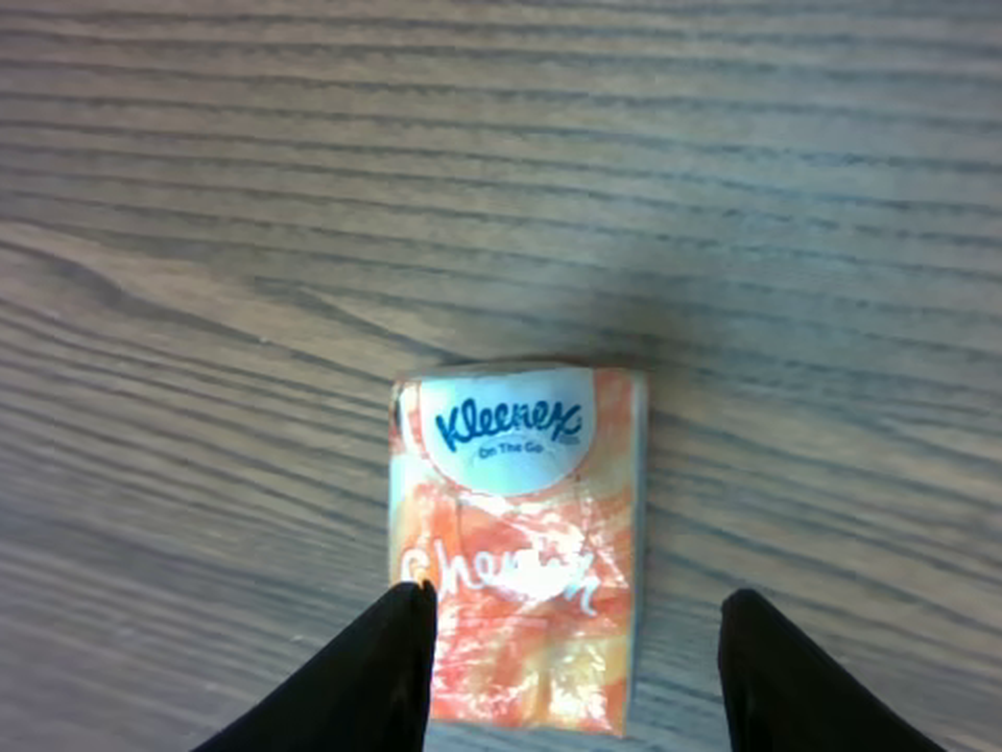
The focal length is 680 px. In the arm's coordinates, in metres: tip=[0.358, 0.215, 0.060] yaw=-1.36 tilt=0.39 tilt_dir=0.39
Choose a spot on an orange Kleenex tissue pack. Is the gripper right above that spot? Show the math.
Orange Kleenex tissue pack: pixel (516, 437)
Going straight down, the gripper lands at: (598, 537)
Offset right in the picture ~ -0.016 m
Offset up in the picture ~ 0.021 m
Picture right, in the arm's axes = (cos(yaw), sin(yaw)) = (cos(-1.36), sin(-1.36)) = (0.209, -0.978)
Picture up, in the arm's axes = (-sin(yaw), cos(yaw)) = (0.978, 0.209)
Move = offset right * picture right + offset up * picture up = -0.016 * (0.209, -0.978) + 0.021 * (0.978, 0.209) = (0.017, 0.020) m
New position = tip + move = (0.358, 0.215) + (0.017, 0.020) = (0.375, 0.235) m
Distance to move = sqrt(0.017**2 + 0.020**2) = 0.026 m
Lined up (within 0.02 m)? 0.026 >= 0.02, so no
